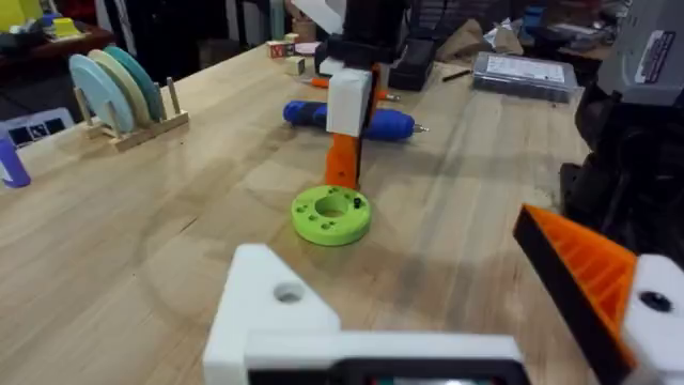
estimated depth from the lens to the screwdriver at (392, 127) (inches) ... 22.7
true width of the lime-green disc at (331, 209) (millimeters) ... 84
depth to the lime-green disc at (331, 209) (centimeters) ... 45.0
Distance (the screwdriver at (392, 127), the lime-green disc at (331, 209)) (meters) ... 0.192
